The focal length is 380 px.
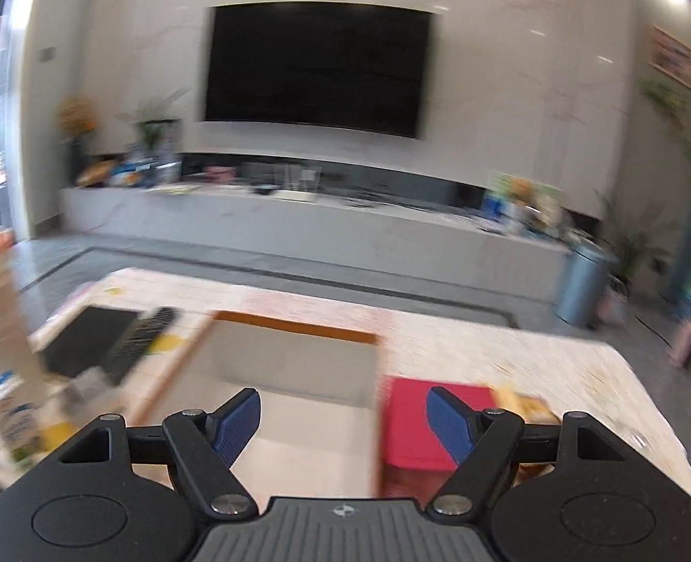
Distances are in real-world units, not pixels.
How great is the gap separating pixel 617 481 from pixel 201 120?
218.4 cm

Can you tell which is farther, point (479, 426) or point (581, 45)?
point (581, 45)

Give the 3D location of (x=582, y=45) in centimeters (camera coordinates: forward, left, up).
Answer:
(145.0, -128.0, 130.4)

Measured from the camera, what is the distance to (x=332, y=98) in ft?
5.634

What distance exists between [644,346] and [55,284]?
303.5 centimetres

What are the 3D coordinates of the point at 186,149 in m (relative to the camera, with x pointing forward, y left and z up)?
(2.005, 0.934, 0.788)

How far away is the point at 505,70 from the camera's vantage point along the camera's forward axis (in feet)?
5.269

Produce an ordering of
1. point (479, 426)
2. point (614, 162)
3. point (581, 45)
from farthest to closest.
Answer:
point (614, 162)
point (581, 45)
point (479, 426)

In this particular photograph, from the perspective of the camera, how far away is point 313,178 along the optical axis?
1.941m

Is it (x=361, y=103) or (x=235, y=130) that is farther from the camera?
(x=235, y=130)

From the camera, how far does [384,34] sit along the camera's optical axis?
1.541 m

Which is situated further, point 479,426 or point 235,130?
point 235,130

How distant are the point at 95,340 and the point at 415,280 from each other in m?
1.536

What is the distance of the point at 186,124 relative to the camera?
1943mm

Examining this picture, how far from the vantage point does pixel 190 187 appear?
76.13 inches

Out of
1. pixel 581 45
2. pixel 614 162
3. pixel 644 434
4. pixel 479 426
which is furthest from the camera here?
pixel 614 162

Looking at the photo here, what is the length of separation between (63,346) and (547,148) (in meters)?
2.142

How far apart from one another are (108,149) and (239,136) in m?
1.001

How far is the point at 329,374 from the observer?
464mm

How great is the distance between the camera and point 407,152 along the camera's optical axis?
6.129 feet

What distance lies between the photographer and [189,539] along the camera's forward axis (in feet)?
0.152

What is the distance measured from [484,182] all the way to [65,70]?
9.175 feet

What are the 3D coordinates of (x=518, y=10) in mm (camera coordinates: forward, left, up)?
(1449, -900, 1433)
